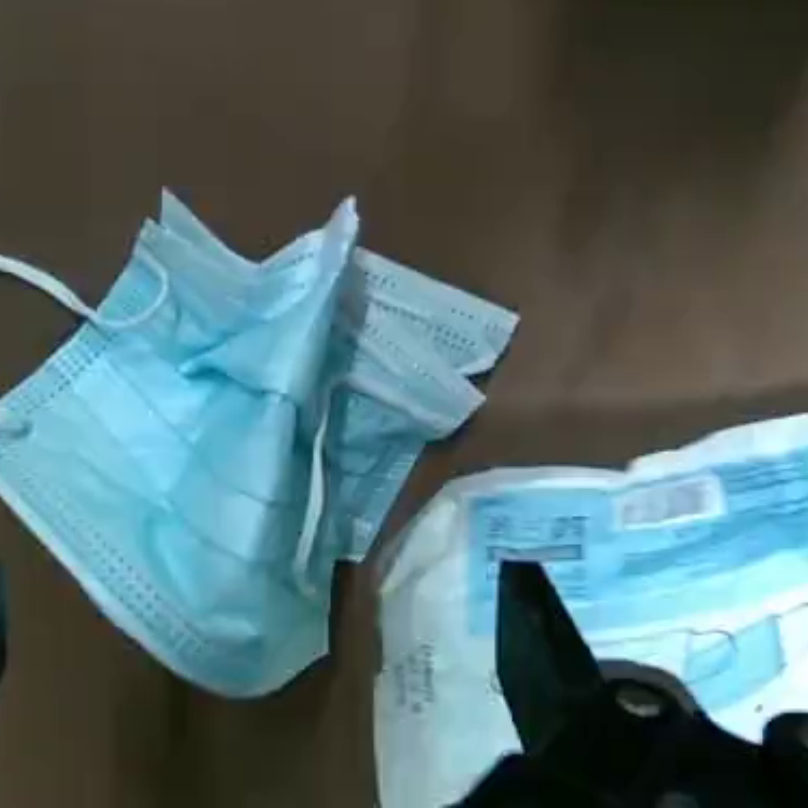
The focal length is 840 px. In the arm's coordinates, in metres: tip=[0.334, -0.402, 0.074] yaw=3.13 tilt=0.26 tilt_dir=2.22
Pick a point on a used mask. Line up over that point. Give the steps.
Used mask: pixel (234, 443)
Where the gripper would land: (246, 511)
Gap right in the image ≈ -0.001 m
Gap up in the image ≈ 0.009 m
Image right, in the arm's axes = (cos(yaw), sin(yaw)) = (cos(3.13), sin(3.13)) = (-1.000, 0.012)
Image up, in the arm's axes = (-sin(yaw), cos(yaw)) = (-0.012, -1.000)
Move = gap right × image right + gap up × image up = -0.001 × (-1.000, 0.012) + 0.009 × (-0.012, -1.000) = (0.001, -0.009) m
New position = tip + move = (0.334, -0.402) + (0.001, -0.009) = (0.335, -0.411) m
Length of the move = √(0.001² + (-0.009)²) = 0.009 m
Lined up already (within 0.02 m)? 0.009 < 0.02, so yes
